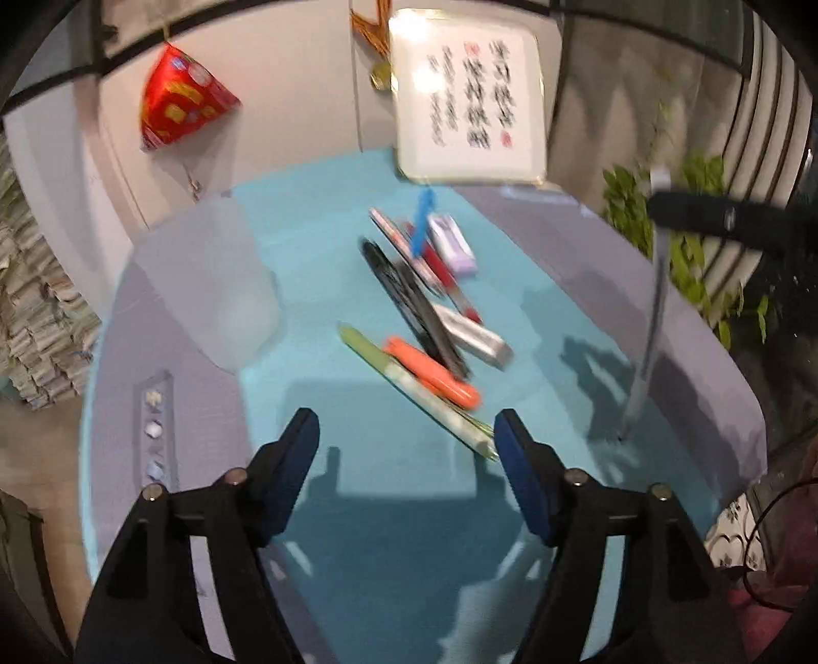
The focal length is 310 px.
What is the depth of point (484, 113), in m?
0.304
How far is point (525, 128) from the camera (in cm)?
31.4
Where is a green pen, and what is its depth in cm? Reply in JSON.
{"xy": [409, 383], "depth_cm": 17.8}
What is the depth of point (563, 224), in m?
0.298
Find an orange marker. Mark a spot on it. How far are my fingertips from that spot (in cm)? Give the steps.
Where the fingertips would meet: pixel (410, 415), depth ~ 13.1 cm
Orange marker: pixel (432, 373), depth ~ 17.6 cm
Ahead = object depth - fingertip depth = 17.6 - 13.1 = 4.5 cm
Right of the fingertips ~ 1.3 cm
Down from the fingertips ~ -1.2 cm
Distance = sqrt(ahead**2 + right**2 + down**2) = sqrt(4.5**2 + 1.3**2 + (-1.2)**2) = 4.8 cm
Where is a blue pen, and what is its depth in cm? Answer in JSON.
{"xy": [422, 230], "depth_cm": 25.4}
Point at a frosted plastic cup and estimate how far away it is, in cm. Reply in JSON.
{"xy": [215, 281], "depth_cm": 14.1}
